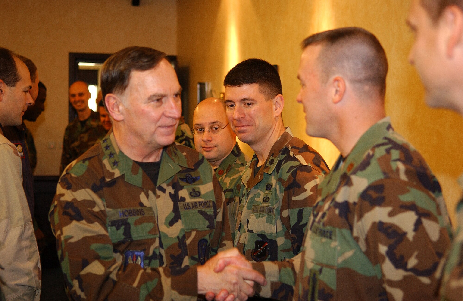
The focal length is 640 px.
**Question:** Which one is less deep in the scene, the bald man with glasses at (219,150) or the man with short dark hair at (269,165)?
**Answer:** The man with short dark hair

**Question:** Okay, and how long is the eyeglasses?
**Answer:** 0.4 feet

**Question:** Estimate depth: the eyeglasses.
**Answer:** 7.6 feet

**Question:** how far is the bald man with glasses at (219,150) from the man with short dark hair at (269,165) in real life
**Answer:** 1.7 feet

